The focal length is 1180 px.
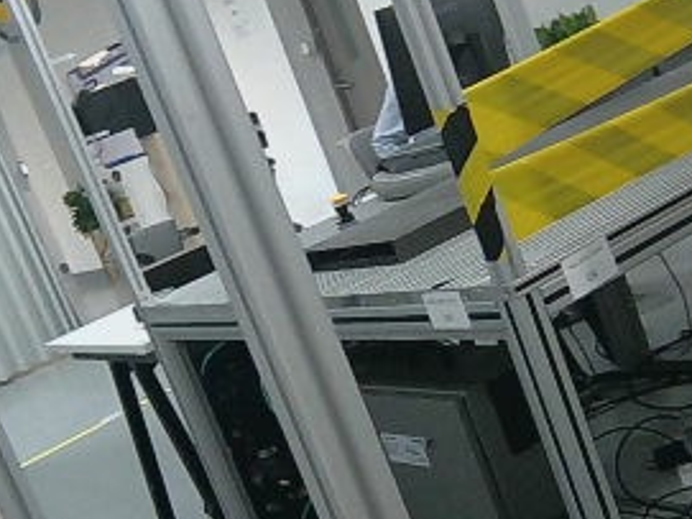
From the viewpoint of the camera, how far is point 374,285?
1696mm

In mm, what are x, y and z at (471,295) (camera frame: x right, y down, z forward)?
(155, 45, 1470)

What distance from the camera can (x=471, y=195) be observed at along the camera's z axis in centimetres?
140.6

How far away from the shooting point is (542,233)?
154.0 centimetres

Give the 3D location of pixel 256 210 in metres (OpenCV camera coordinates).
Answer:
(-0.036, -0.019, 0.472)

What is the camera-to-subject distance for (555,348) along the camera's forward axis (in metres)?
1.440

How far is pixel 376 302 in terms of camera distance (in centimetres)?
165.3

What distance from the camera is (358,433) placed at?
0.520m

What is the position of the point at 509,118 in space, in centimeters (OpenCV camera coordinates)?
(19.6, -16.8, 144.0)

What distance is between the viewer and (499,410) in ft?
7.019

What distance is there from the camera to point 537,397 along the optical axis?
144.7 centimetres

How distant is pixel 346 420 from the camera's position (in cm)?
51.6
